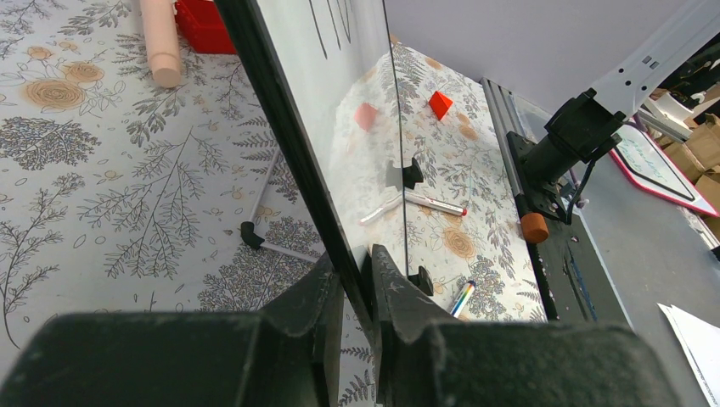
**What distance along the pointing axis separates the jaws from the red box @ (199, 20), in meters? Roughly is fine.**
Roughly 0.38 meters.

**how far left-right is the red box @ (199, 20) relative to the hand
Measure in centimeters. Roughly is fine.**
20 centimeters to the left.

